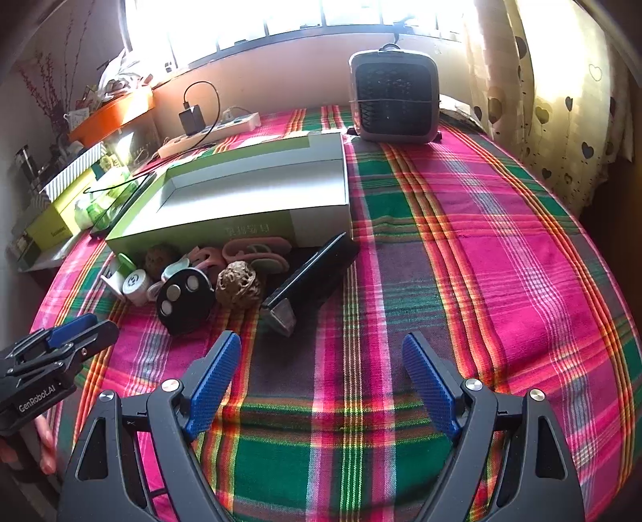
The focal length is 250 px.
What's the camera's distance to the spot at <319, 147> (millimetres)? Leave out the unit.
252
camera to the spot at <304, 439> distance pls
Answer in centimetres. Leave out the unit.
9.6
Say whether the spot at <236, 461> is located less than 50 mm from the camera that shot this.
No.
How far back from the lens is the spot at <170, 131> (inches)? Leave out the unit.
21.7
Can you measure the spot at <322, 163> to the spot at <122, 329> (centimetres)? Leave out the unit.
26.0
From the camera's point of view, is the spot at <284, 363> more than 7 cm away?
Yes.
